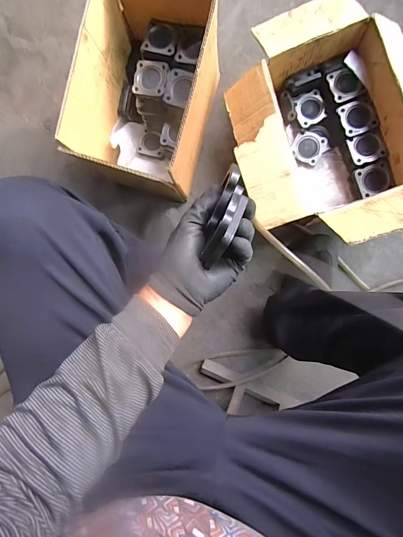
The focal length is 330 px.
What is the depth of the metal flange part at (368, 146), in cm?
68.1
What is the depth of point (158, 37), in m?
0.649
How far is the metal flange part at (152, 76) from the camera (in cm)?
67.1
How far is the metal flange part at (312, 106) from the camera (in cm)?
73.2
